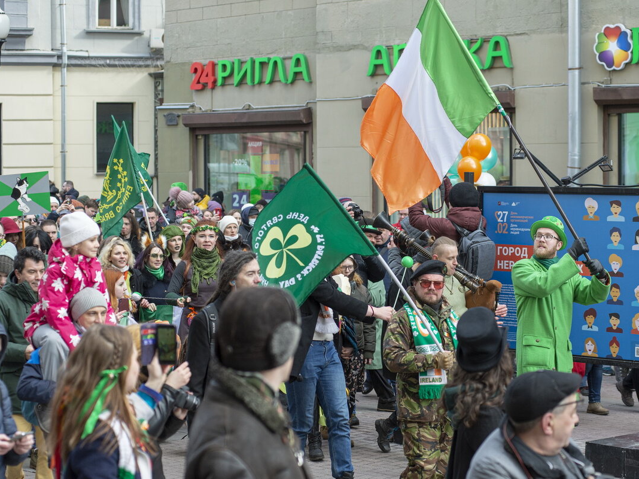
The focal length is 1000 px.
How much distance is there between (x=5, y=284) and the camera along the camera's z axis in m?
7.49

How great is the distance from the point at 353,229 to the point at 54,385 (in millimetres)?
2120

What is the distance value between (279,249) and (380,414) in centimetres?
374

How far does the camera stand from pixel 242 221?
13580 millimetres

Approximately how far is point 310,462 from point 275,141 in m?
11.5

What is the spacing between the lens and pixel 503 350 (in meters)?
4.78

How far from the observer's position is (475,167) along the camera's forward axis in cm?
1258

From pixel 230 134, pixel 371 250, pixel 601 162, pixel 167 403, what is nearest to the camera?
pixel 167 403

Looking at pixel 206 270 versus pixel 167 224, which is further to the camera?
pixel 167 224

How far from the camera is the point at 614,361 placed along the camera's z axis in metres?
8.16

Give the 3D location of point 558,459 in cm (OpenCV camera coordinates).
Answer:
(89, 82, 375)

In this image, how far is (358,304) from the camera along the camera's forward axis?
278 inches

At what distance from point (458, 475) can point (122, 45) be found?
21550 mm

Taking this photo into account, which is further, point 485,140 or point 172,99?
point 172,99

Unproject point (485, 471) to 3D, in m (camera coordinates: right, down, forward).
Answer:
(0.61, 0.86, 3.70)

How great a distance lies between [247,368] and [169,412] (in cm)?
164

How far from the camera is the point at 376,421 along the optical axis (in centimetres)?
856

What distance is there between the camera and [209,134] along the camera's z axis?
20097 millimetres

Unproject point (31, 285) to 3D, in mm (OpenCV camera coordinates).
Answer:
(-2102, 336, 7323)

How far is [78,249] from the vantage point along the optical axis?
630 centimetres

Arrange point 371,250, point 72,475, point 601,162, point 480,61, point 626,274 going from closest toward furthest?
point 72,475 → point 371,250 → point 626,274 → point 601,162 → point 480,61

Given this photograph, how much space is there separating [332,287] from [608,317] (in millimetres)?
2539

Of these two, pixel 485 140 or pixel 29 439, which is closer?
pixel 29 439
